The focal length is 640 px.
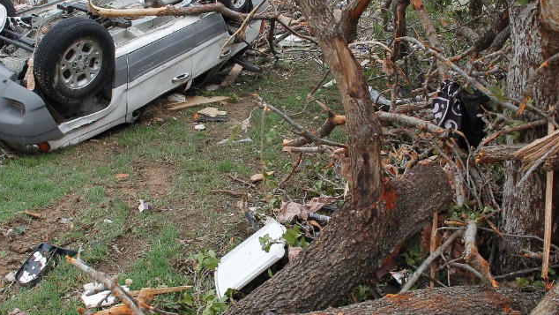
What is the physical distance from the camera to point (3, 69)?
702 centimetres

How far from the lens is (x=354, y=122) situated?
3.38 m

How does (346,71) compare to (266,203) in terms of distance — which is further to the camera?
(266,203)

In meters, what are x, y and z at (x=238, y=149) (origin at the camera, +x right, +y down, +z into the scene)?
(-0.46, -0.09, 7.14)

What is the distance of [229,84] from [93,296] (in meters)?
5.33

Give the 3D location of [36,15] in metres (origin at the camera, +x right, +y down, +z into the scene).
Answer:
(-3.16, -1.84, 8.17)

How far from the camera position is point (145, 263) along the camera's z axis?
4966 millimetres

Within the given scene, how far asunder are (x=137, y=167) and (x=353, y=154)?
154 inches

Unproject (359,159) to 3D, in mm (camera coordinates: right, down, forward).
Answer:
(418, 8, 3404)

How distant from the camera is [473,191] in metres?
3.74

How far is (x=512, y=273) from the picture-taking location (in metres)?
3.44

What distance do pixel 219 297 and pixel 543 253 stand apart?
202 cm

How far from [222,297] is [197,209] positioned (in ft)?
5.61

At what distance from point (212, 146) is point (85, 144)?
4.86ft

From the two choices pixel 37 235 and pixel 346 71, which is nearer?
pixel 346 71

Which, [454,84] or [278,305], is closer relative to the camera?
[278,305]

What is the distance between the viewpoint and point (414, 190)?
3.69m

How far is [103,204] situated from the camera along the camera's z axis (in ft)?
19.5

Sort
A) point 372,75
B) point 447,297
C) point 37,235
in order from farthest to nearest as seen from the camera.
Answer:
point 372,75, point 37,235, point 447,297

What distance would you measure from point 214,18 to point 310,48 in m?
2.48

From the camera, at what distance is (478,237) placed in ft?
12.2

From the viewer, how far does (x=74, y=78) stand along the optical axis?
689 cm

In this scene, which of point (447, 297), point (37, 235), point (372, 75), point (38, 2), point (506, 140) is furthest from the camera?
point (38, 2)
